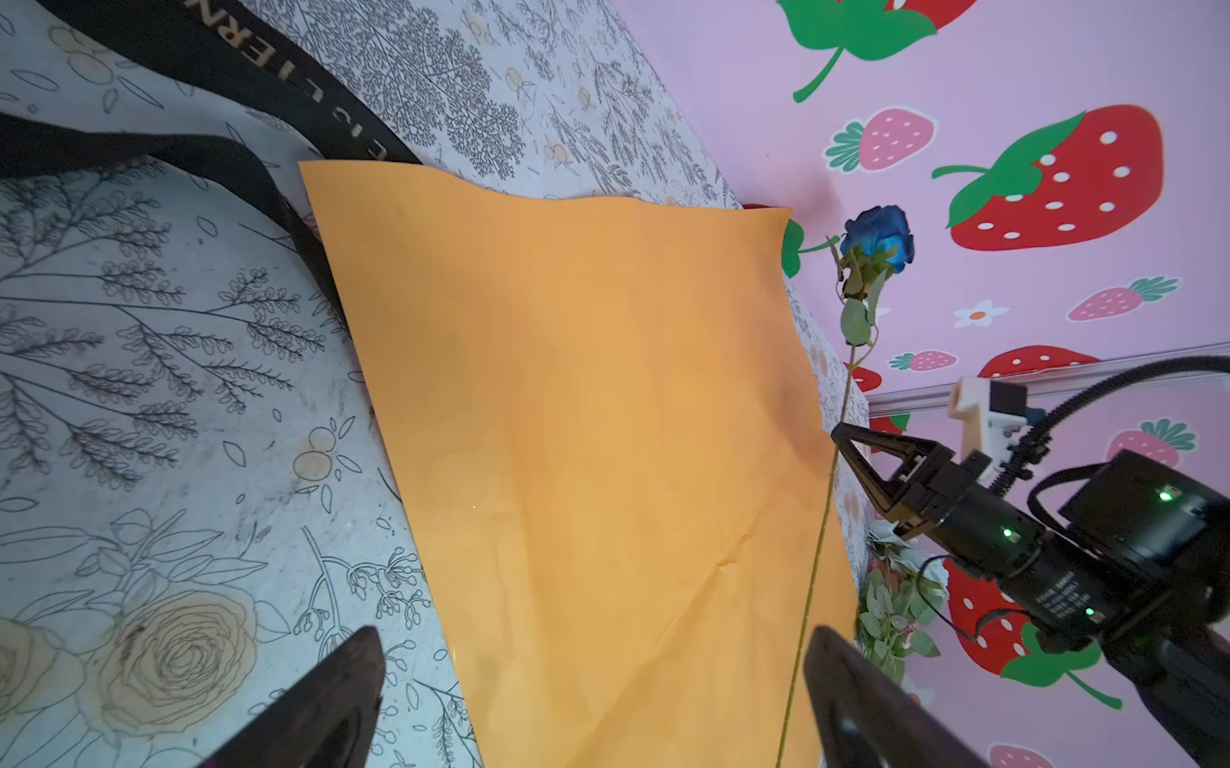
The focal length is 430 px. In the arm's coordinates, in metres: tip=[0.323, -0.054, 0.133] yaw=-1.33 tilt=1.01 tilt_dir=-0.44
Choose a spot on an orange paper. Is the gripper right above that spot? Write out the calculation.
Orange paper: pixel (587, 372)
Where the gripper would land: (381, 591)
Offset right in the image ≈ 0.111 m
Offset up in the image ≈ 0.114 m
Image right, in the arm's axes = (cos(yaw), sin(yaw)) = (cos(-1.33), sin(-1.33)) = (0.238, -0.971)
Image up, in the arm's axes = (-sin(yaw), cos(yaw)) = (0.971, 0.238)
Move = offset right * image right + offset up * image up = 0.111 * (0.238, -0.971) + 0.114 * (0.971, 0.238) = (0.137, -0.081) m
New position = tip + move = (0.323, -0.054) + (0.137, -0.081) = (0.460, -0.135) m
Distance to move = sqrt(0.137^2 + (-0.081)^2) = 0.159 m
Lined up (within 0.02 m)? 0.159 >= 0.02, so no
